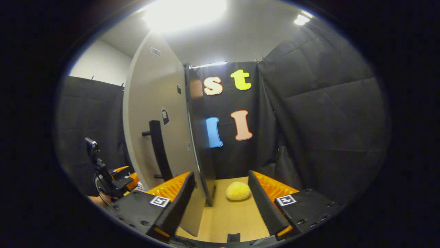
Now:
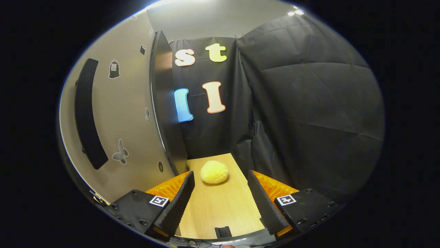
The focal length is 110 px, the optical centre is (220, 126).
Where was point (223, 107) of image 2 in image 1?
[250, 135]
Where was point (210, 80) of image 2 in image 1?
[238, 108]
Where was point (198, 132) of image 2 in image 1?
[227, 156]
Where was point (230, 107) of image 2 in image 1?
[256, 135]
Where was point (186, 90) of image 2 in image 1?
[216, 119]
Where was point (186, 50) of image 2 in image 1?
[213, 78]
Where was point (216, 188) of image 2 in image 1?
[238, 204]
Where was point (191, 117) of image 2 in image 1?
[221, 144]
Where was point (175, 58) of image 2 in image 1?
[204, 87]
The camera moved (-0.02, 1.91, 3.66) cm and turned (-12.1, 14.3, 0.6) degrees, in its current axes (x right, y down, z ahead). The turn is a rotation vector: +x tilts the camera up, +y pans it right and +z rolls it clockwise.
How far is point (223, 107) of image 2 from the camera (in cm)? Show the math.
Same point in image 1: (250, 135)
Lens distortion: small
Corrected for the turn = (250, 135) rotated by (12.1, -14.3, -0.6) degrees = (222, 111)
Disparity in y = 111 - 107 = 4 px, too small to triangulate
Estimated depth ≈ 37.4 cm
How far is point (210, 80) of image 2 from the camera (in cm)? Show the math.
Same point in image 1: (238, 108)
Lens distortion: too large to triangulate
Estimated depth ≈ 34.7 cm
